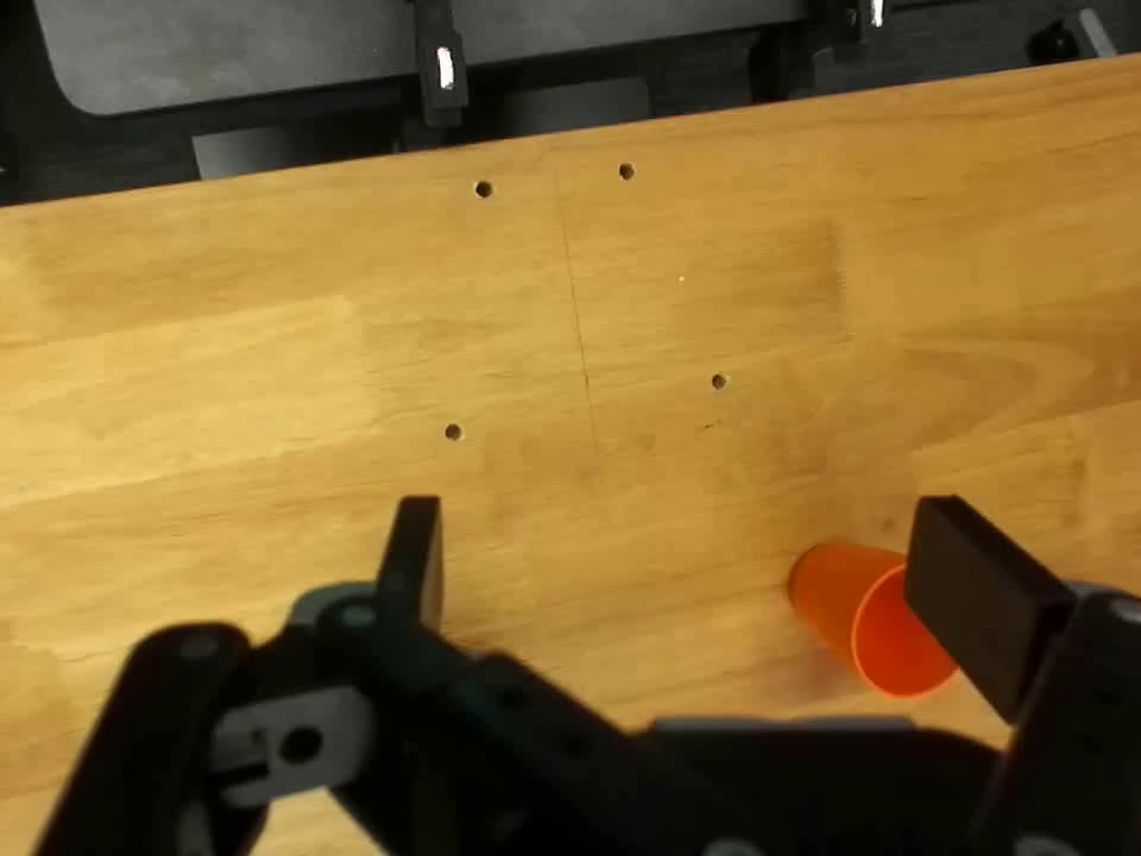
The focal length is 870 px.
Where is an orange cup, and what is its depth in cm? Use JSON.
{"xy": [848, 574], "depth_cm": 48.4}
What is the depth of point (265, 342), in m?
0.456
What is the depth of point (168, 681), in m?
0.099
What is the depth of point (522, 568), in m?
0.497
